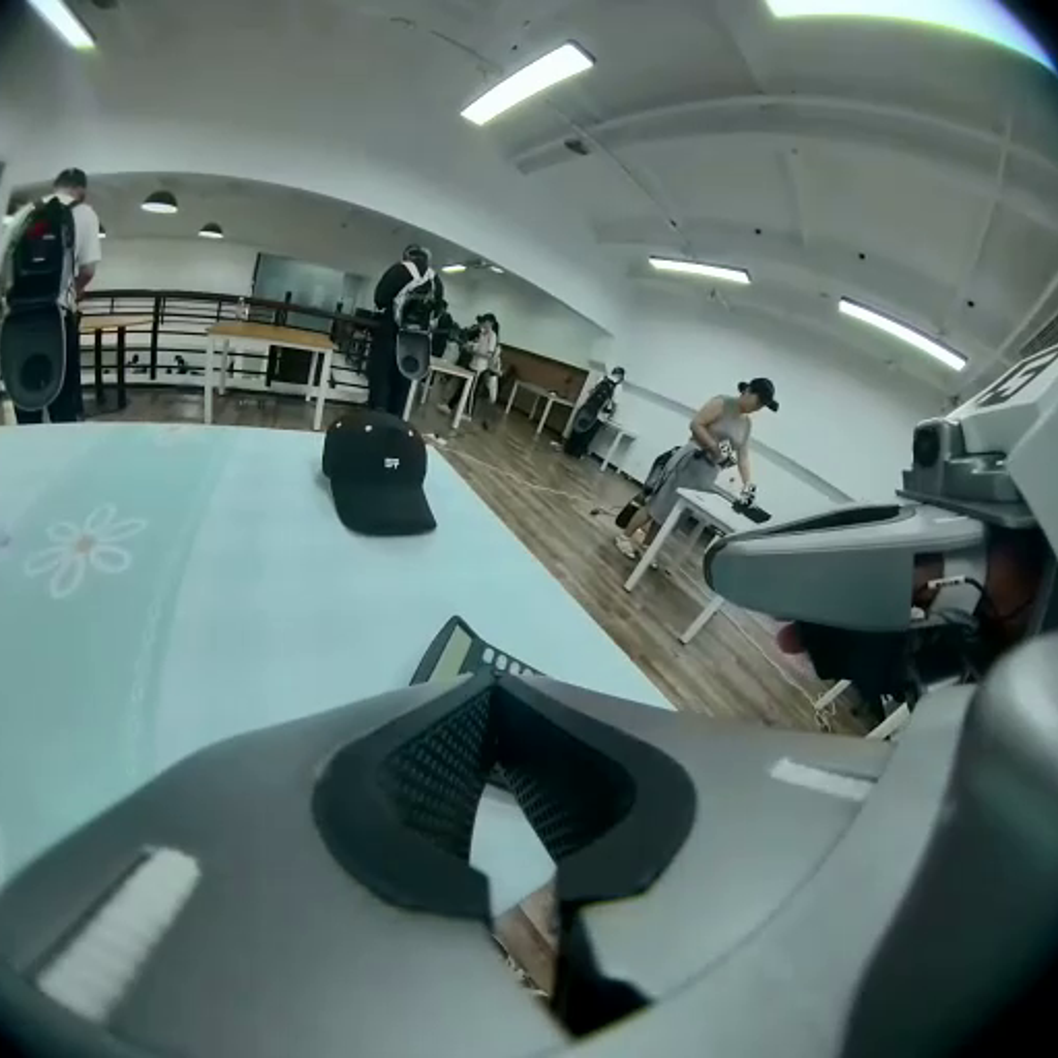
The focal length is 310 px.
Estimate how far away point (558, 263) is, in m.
3.445
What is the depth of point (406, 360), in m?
2.387
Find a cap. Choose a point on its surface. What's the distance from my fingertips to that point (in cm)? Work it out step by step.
Where the fingertips would meet: pixel (516, 668), depth ~ 11.0 cm
Cap: pixel (377, 474), depth ~ 45.5 cm
Ahead = object depth - fingertip depth = 45.5 - 11.0 = 34.5 cm
Right of the fingertips ~ -18.8 cm
Down from the fingertips ~ -13.1 cm
Straight-line distance = sqrt(ahead**2 + right**2 + down**2) = sqrt(34.5**2 + (-18.8)**2 + (-13.1)**2) = 41.4 cm
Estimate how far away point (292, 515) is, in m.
0.383
